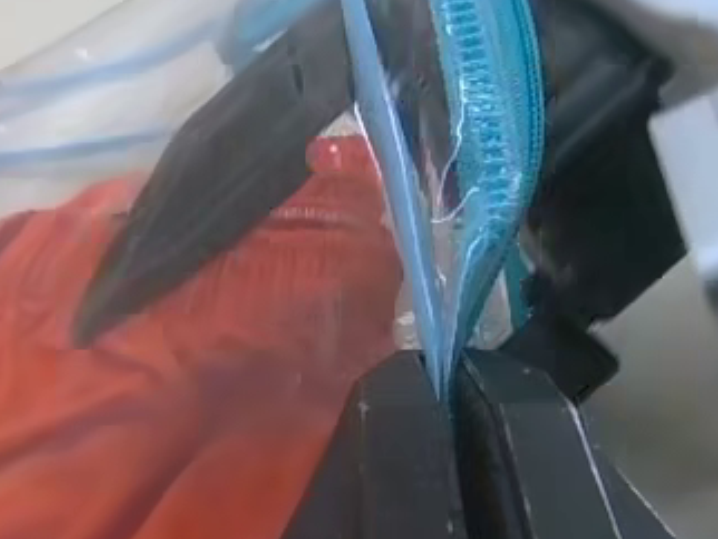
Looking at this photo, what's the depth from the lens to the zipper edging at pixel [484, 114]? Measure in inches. Depth: 4.1 in.
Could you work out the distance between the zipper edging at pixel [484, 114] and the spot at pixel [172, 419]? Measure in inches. It comes to 4.2 in.
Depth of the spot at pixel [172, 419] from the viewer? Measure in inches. Roughly 7.1 in from the viewpoint.
